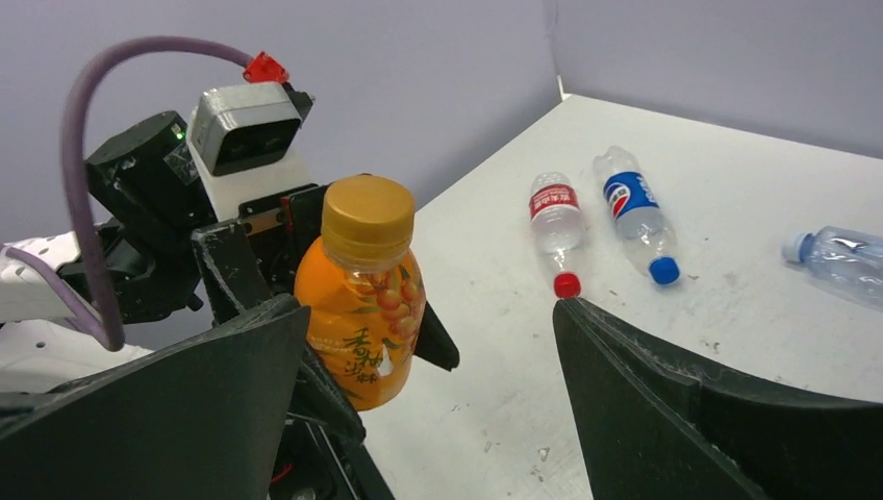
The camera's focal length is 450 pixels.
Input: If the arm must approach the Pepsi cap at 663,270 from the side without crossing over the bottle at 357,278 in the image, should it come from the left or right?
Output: Right
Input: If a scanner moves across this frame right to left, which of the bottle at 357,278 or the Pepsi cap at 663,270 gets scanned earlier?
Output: The Pepsi cap
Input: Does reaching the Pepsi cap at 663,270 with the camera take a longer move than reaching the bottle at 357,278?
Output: Yes
